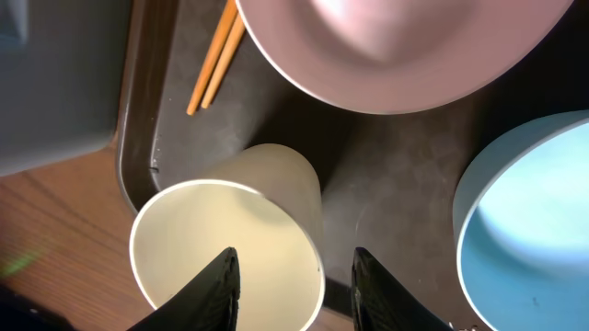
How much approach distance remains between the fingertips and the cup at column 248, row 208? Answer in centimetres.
8 centimetres
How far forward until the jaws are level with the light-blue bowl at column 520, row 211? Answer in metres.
0.07 metres
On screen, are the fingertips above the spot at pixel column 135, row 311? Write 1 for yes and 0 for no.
1
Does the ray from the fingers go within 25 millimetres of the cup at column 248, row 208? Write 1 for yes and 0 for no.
0
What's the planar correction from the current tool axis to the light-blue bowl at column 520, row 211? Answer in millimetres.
right 126 millimetres, down 21 millimetres
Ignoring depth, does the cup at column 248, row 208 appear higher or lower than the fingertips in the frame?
higher
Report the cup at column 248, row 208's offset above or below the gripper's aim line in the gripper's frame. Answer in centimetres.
down 3 centimetres
